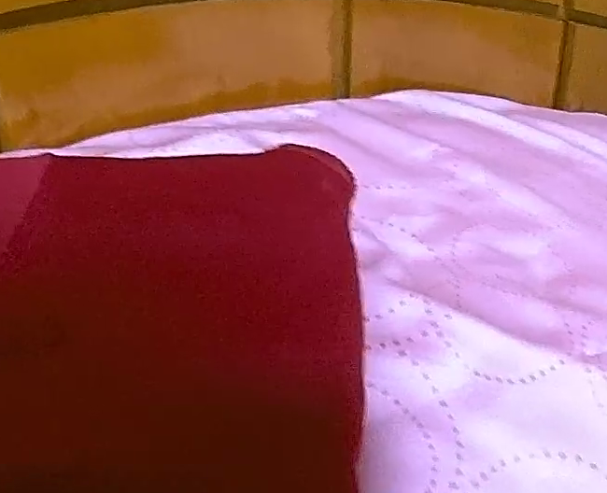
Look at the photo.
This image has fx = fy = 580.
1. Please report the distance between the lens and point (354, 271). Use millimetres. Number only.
286
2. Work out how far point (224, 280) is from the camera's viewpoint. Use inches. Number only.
9.9
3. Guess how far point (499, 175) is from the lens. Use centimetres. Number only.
51.0
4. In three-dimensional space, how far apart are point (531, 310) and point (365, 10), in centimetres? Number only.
42.7
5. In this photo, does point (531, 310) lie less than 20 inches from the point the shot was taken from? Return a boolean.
True
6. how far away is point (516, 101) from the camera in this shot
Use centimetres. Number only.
78.6
